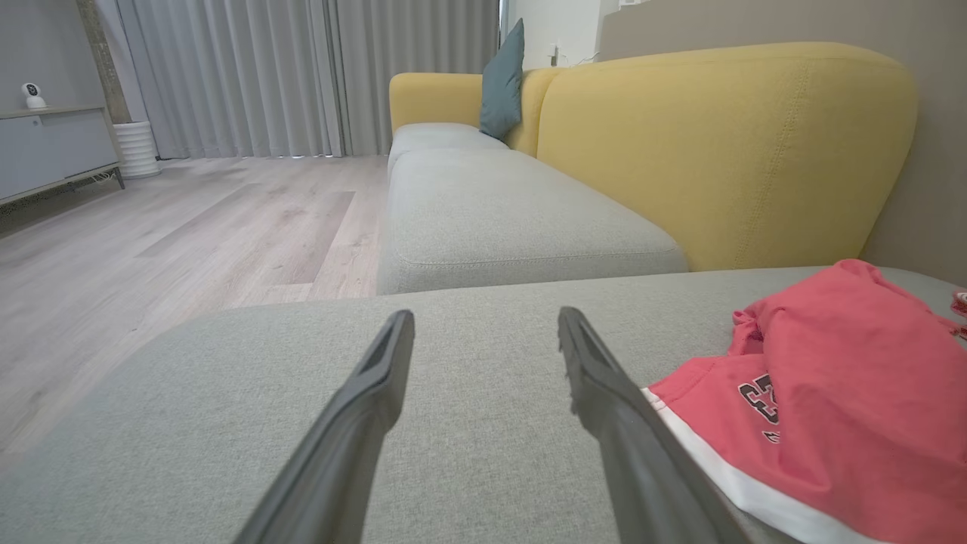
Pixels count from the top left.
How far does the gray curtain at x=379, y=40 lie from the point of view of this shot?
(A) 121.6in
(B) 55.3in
A

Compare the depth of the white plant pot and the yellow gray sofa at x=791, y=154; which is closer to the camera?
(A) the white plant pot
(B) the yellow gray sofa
B

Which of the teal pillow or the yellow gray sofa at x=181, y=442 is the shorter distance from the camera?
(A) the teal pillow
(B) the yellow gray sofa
B

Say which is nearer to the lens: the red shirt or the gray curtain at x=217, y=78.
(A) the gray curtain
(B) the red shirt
B

